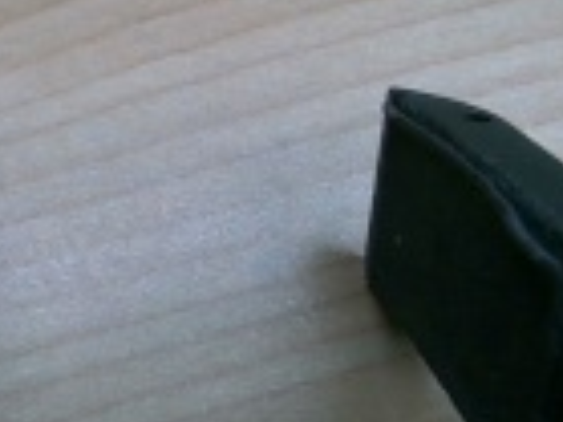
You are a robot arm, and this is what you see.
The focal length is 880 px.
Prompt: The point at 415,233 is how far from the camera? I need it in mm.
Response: 92 mm.

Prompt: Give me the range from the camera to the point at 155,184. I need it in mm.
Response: 114 mm.

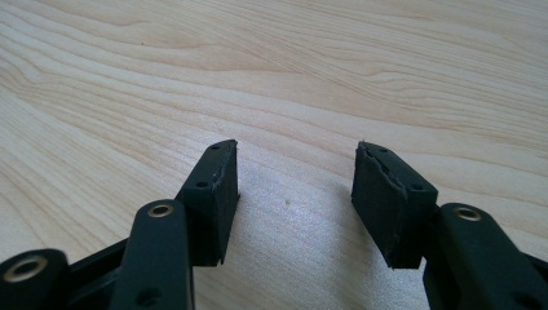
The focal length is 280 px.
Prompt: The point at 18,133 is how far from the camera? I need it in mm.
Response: 124 mm.

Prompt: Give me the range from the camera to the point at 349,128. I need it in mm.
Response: 130 mm.

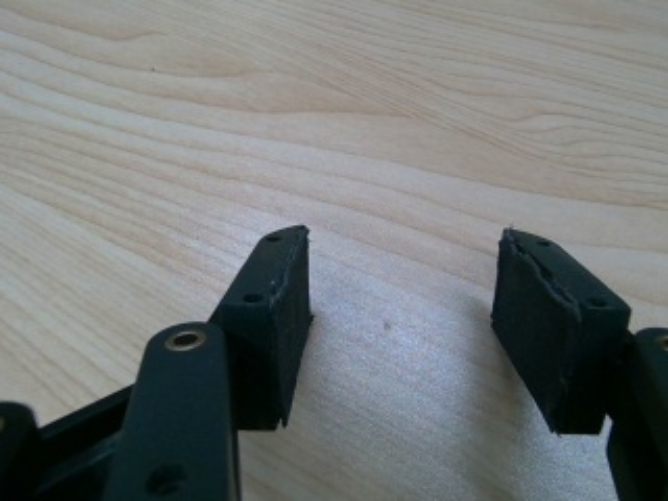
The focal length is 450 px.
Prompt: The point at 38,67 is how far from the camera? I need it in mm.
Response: 170 mm.

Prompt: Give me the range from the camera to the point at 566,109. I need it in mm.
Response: 149 mm.

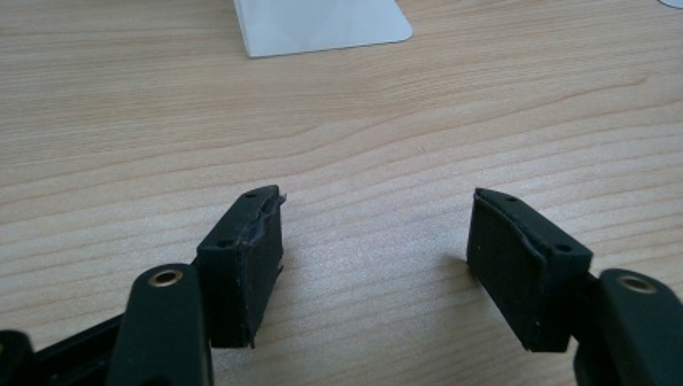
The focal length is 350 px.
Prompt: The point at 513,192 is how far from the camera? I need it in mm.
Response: 124 mm.

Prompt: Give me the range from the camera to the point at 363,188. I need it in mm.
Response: 123 mm.

